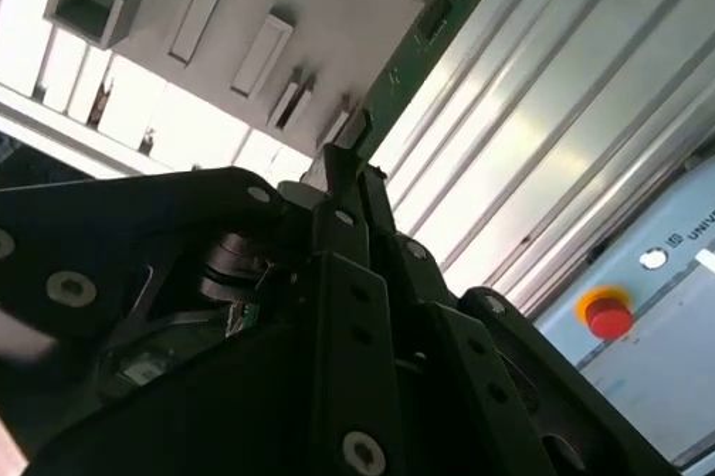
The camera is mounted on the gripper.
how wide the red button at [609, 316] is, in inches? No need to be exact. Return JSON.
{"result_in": 1}
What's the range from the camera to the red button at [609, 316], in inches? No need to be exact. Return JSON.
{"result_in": 15}
